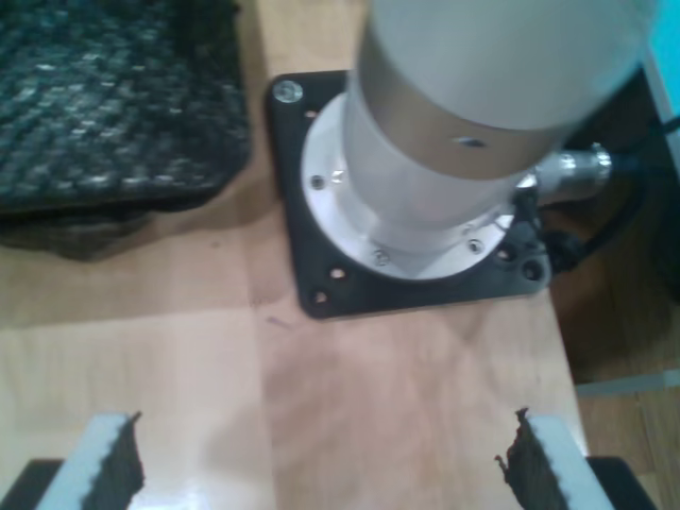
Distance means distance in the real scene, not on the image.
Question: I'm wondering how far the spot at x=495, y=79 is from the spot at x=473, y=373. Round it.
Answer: 20 centimetres

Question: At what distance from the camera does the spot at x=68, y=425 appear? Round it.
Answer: 32 centimetres

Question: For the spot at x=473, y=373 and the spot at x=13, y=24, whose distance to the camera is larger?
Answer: the spot at x=473, y=373

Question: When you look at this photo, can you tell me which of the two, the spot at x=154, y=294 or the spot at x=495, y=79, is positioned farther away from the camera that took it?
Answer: the spot at x=154, y=294

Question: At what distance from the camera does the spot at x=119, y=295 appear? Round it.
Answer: 34 centimetres

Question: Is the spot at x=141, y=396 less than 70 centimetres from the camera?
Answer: yep

